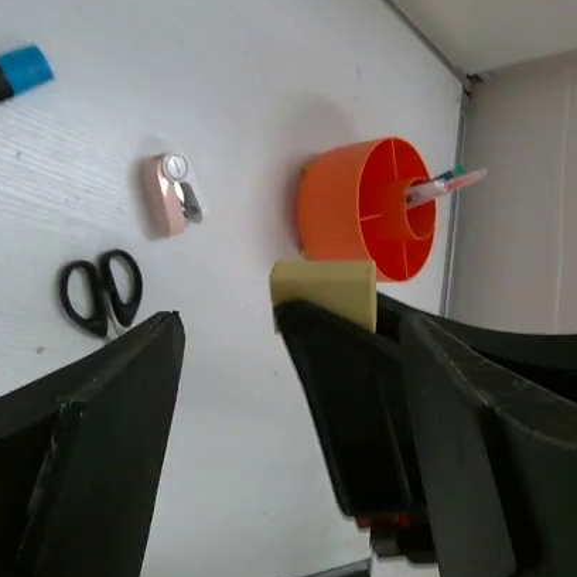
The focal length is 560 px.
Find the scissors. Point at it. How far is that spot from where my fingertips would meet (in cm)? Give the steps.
Where the fingertips would meet: at (290, 323), depth ≈ 14.9 cm
Scissors: at (102, 286), depth ≈ 41.5 cm
Ahead = object depth - fingertip depth = 41.5 - 14.9 = 26.6 cm
Right of the fingertips ≈ -15.2 cm
Down from the fingertips ≈ 0.1 cm
Straight-line distance = √(ahead² + right² + down²) = √(26.6² + (-15.2)² + 0.1²) = 30.6 cm
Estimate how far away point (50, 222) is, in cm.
39.0
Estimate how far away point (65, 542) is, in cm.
8.0
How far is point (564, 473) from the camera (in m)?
0.05
